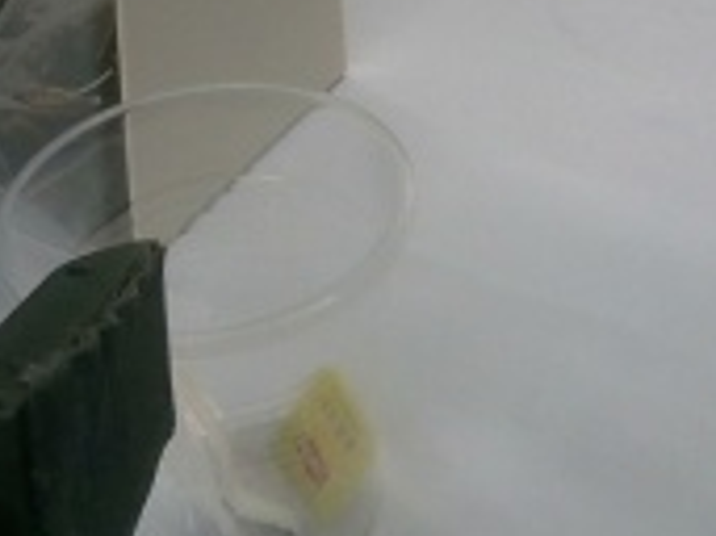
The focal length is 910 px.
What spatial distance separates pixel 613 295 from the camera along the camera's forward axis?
10.25 inches

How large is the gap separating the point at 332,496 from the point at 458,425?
0.042 m

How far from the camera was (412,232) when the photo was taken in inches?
11.22

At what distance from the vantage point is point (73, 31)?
23.5cm

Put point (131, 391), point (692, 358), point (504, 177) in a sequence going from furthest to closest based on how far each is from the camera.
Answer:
point (504, 177), point (692, 358), point (131, 391)

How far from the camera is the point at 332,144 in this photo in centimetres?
18.1

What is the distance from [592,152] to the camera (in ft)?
1.016

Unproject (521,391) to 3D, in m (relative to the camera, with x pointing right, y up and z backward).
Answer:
(0.043, -0.032, -0.237)

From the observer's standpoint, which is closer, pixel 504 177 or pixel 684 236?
pixel 684 236

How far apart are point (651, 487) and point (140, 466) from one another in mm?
159

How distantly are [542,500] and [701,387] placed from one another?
0.056 metres

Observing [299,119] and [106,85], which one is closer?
[299,119]

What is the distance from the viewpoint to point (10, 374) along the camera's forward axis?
0.071 meters

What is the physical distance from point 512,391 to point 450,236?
0.206 feet

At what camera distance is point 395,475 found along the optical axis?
0.222 m

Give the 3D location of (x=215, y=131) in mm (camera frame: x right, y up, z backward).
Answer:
(-29, 28, -184)

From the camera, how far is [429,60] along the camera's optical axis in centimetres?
35.8

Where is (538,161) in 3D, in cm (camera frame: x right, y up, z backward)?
(6.1, 3.6, -30.7)

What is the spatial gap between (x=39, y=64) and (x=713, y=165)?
21.3 centimetres

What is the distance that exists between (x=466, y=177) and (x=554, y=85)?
6.6cm

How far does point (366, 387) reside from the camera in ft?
0.791

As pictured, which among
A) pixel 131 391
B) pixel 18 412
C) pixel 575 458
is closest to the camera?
pixel 18 412

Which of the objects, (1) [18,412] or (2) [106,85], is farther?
(2) [106,85]
